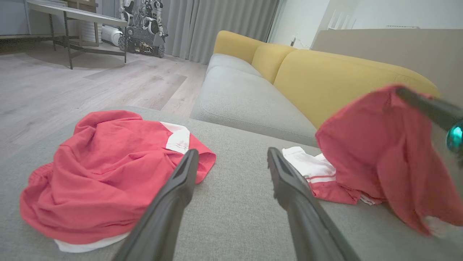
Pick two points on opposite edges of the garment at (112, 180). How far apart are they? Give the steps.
True size ≈ 23.0 cm
Edge pixels: (56, 242), (166, 123)
Size in pixels = √((166 - 56)² + (242 - 123)²) = 162 px
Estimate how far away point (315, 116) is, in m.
0.901
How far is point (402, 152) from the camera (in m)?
0.263
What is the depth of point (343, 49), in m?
1.286
